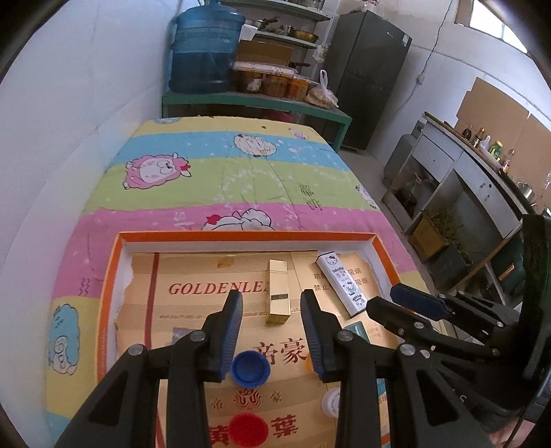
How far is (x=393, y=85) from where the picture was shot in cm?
135.2

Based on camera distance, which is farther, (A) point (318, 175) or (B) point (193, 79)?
(B) point (193, 79)

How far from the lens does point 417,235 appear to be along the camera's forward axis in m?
1.11

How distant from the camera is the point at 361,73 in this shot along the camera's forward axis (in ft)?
4.18

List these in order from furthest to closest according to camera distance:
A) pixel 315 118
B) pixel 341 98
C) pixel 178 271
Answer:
pixel 315 118 > pixel 341 98 > pixel 178 271

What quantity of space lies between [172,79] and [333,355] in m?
0.93

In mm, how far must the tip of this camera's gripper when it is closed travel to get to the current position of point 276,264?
75

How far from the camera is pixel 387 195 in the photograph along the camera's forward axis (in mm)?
1354

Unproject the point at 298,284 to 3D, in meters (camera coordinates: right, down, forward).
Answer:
(0.026, 0.045, 0.215)

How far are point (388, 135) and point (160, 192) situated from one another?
221.4cm

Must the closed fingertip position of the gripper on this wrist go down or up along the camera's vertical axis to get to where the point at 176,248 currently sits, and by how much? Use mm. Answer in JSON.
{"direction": "up", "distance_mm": 27}

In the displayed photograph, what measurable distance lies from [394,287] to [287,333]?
0.10 meters

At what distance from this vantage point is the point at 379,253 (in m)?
0.24

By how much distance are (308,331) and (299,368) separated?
93 millimetres

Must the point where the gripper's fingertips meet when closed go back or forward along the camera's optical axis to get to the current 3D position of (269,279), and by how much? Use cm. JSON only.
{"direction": "forward", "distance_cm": 6.0}

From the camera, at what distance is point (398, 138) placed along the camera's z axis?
161.4 cm

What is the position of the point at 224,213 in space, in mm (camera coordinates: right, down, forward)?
(-61, -34, 259)

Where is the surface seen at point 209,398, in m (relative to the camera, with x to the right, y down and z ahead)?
(-0.050, 0.124, 0.126)

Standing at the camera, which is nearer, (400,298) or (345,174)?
(400,298)

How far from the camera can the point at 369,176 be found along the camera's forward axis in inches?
65.47

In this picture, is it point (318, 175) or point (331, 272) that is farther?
point (318, 175)

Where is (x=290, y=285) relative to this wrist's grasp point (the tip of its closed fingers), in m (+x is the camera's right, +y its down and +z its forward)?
(0.018, 0.011, 0.081)

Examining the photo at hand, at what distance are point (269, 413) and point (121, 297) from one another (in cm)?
16.6

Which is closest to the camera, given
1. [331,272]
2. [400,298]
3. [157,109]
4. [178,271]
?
[400,298]

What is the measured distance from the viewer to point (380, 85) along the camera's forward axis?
1.36m

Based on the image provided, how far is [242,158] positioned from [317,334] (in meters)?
0.34

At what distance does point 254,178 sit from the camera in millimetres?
323
